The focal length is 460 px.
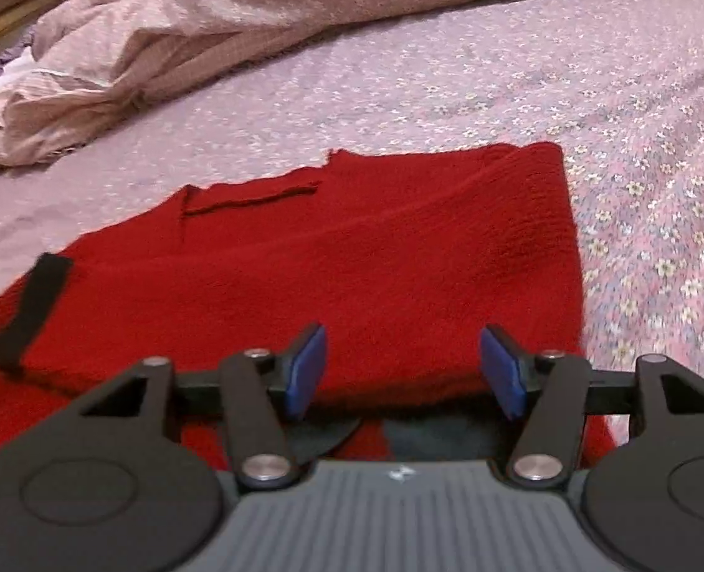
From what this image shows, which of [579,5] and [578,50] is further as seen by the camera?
[579,5]

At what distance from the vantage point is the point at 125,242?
1.191 ft

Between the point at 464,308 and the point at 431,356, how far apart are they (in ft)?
0.099

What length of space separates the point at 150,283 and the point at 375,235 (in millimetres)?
155

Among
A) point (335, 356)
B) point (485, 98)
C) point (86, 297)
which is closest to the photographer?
point (335, 356)

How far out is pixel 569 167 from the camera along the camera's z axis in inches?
10.68

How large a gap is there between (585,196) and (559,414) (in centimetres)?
22.0

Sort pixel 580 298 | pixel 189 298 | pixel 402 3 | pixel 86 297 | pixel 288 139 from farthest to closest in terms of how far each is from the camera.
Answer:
pixel 402 3 → pixel 288 139 → pixel 86 297 → pixel 189 298 → pixel 580 298

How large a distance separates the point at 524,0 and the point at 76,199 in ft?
2.092

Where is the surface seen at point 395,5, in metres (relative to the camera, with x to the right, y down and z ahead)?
(0.053, -0.378, 0.546)

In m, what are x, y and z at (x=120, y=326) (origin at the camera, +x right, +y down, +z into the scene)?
(-0.151, 0.030, 0.277)

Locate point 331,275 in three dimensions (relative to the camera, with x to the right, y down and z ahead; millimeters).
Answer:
(-11, -6, 250)

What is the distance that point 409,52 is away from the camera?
0.479m

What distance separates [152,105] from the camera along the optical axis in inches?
25.10

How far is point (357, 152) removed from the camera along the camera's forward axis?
14.52 inches

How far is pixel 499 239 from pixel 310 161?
213 millimetres

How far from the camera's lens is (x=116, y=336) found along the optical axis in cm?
27.1

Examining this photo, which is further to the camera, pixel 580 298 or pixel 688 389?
pixel 580 298

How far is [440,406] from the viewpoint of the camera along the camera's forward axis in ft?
0.617

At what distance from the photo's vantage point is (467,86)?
390mm

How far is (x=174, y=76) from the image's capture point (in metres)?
0.600

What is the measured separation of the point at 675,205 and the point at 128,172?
53.9 centimetres

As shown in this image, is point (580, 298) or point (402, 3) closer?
point (580, 298)
